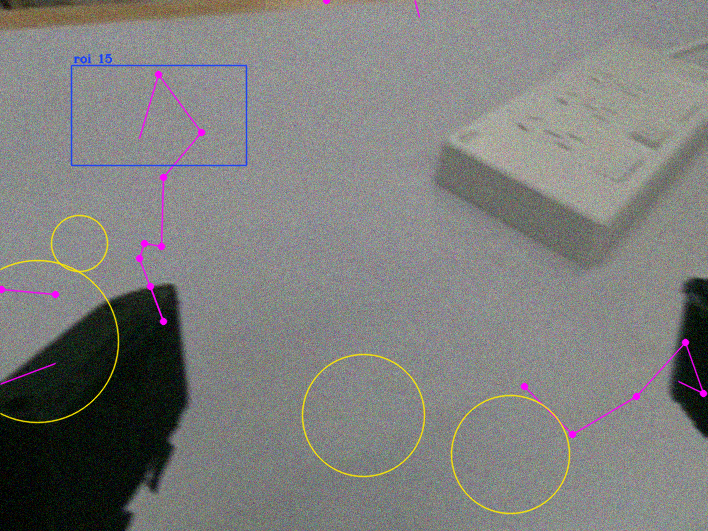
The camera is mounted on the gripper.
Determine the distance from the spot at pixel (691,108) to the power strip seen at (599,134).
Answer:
77 mm
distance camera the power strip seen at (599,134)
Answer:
282 mm
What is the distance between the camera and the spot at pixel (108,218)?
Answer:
242 mm
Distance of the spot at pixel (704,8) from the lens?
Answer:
534 mm
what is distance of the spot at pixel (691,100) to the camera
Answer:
319 mm
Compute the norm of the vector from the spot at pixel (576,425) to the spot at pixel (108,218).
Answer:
204 mm
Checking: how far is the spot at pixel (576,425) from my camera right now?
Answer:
185 mm
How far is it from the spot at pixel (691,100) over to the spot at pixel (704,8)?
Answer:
303 mm
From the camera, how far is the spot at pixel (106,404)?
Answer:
69 mm
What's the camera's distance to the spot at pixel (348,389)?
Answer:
189 mm
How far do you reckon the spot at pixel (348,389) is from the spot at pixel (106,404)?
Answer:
126 mm
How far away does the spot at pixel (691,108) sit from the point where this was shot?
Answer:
312 mm
